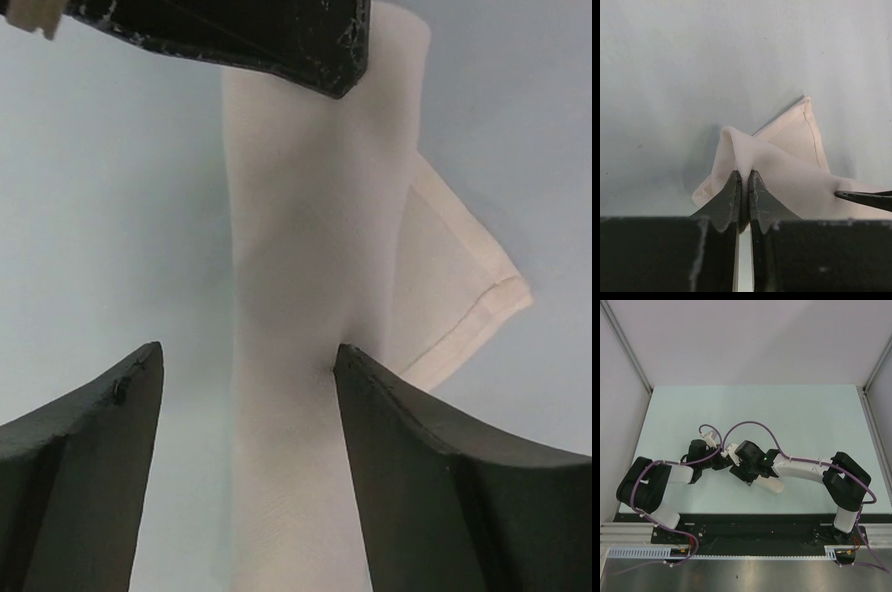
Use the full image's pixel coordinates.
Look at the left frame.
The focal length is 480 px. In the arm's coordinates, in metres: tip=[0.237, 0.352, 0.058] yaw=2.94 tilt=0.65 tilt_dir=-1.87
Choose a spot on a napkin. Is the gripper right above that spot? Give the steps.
Napkin: at (301, 247)
Going straight down, the gripper lands at: (243, 324)
Gap right in the image: about 0.020 m
Gap up in the image: about 0.030 m
Image right, in the arm's axes = (cos(yaw), sin(yaw)) = (cos(2.94), sin(2.94)) = (-0.980, 0.200)
Image up, in the arm's axes = (-sin(yaw), cos(yaw)) = (-0.200, -0.980)
Move = gap right * image right + gap up * image up = 0.020 * (-0.980, 0.200) + 0.030 * (-0.200, -0.980) = (-0.026, -0.025) m
Goal = tip + move = (0.237, 0.352) + (-0.026, -0.025) = (0.211, 0.327) m
Length of the move = sqrt((-0.026)^2 + (-0.025)^2) = 0.036 m
Lined up (within 0.02 m)? 0.036 >= 0.02, so no
